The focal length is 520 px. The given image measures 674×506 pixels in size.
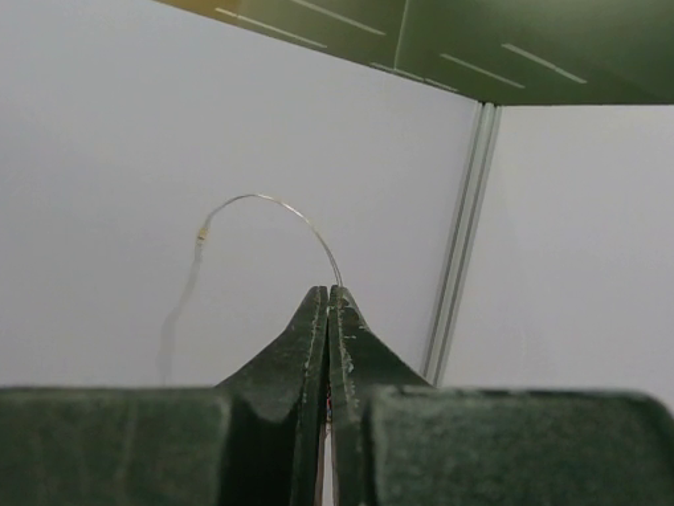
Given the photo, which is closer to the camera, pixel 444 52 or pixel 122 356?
pixel 122 356

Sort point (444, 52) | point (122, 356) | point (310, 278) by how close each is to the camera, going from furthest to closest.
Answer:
point (444, 52), point (310, 278), point (122, 356)

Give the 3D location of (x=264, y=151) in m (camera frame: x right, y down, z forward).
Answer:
(-0.101, -0.140, 0.714)

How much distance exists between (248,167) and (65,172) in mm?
226

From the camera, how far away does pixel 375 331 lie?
0.867 metres

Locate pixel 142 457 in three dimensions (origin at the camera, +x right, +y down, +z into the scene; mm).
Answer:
(-12, 12, 31)

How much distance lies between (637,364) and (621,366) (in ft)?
0.068

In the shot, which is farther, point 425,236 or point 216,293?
point 425,236

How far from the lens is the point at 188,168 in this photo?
66.8cm

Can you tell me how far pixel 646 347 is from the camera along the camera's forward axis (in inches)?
25.64

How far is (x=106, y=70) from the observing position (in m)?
0.599

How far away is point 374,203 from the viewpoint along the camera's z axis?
817 mm

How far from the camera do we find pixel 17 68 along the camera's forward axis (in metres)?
0.555

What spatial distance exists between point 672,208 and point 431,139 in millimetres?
358

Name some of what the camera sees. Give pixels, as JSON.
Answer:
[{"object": "thin wire", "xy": [293, 209]}]

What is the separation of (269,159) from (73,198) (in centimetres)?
25.4

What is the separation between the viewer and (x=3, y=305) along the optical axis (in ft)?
1.939

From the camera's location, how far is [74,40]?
577 millimetres
